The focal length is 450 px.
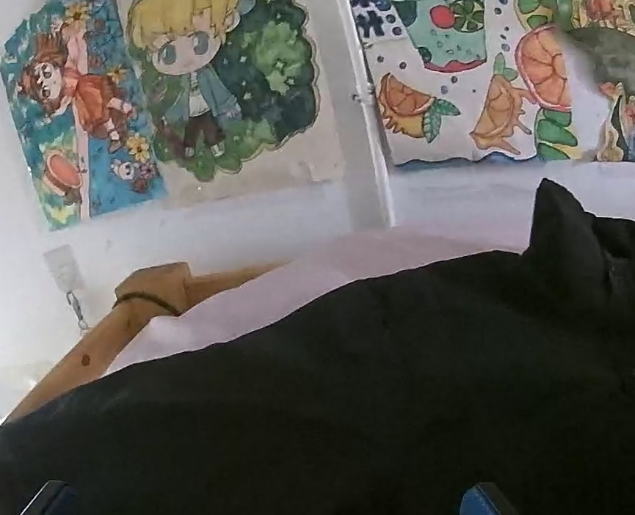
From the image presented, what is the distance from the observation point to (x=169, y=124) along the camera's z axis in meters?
0.58

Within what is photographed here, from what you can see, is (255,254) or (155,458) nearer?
(155,458)

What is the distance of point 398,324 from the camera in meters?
0.29

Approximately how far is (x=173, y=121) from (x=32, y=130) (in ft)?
0.85

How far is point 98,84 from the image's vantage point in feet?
1.87

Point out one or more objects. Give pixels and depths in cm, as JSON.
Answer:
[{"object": "large black padded jacket", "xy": [412, 417], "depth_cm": 21.8}, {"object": "wooden bed frame post", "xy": [147, 300], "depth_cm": 56.6}]

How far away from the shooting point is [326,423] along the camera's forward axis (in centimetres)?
20.7

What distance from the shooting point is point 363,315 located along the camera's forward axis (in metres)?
0.30

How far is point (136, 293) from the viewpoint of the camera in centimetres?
57.2

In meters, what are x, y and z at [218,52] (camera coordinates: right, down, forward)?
(-0.119, -0.275, 0.541)

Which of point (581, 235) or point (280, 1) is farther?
point (280, 1)

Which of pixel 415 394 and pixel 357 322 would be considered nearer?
pixel 415 394

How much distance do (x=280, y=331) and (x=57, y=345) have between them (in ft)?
2.19

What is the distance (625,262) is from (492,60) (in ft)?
0.97

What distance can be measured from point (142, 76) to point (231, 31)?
0.452 feet

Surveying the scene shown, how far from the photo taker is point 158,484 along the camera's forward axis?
0.15 m

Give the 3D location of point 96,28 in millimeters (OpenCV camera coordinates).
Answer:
(-299, -352, 541)

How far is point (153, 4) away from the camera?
524mm
